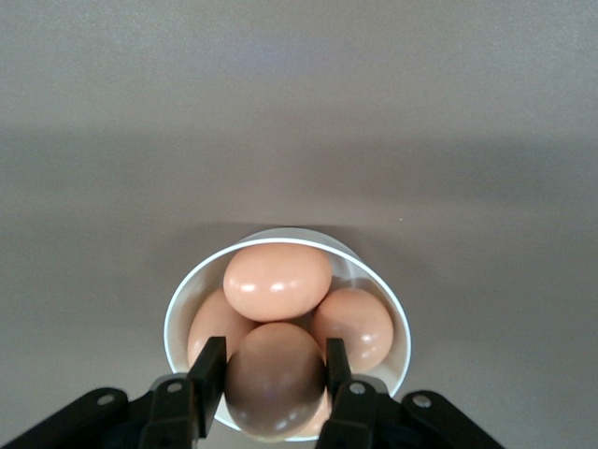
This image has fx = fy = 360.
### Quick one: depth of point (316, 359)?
roughly 0.146 meters

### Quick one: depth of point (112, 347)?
roughly 0.234 meters

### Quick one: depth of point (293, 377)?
roughly 0.135 meters

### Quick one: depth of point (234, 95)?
roughly 0.177 meters

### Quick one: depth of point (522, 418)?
roughly 0.238 meters

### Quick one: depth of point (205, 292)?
roughly 0.187 meters

